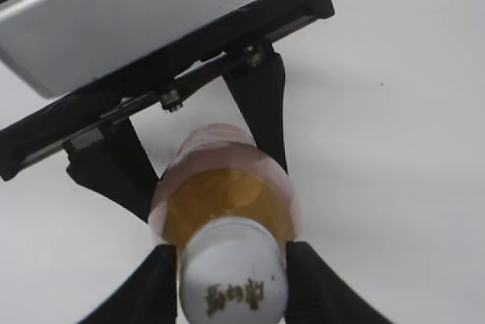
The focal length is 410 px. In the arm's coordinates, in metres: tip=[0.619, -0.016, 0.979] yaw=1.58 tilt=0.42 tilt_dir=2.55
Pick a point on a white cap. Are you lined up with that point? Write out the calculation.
White cap: at (233, 289)
Where the gripper would land: (233, 271)
Error right in the image ~ -0.005 m
Error up in the image ~ 0.000 m
Image right, in the arm's axes = (cos(yaw), sin(yaw)) = (cos(1.58), sin(1.58)) = (-0.009, 1.000)
Image up, in the arm's axes = (-sin(yaw), cos(yaw)) = (-1.000, -0.009)
Move = error right * image right + error up * image up = -0.005 * (-0.009, 1.000) + 0.000 * (-1.000, -0.009) = (0.000, -0.005) m
Goal = tip + move = (0.619, -0.016) + (0.000, -0.005) = (0.619, -0.021) m
Length of the move = sqrt(0.000**2 + (-0.005)**2) = 0.005 m
Lined up (within 0.02 m)? 0.005 < 0.02, so yes
